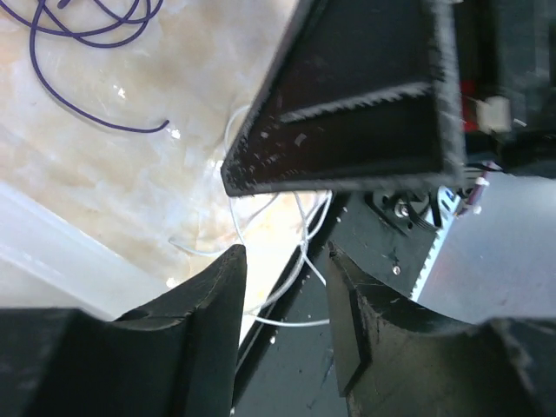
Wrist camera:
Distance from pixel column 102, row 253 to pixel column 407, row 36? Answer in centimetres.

14.5cm

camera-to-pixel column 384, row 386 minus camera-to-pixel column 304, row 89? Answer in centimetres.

-3.5cm

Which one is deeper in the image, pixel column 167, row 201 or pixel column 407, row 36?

pixel column 167, row 201

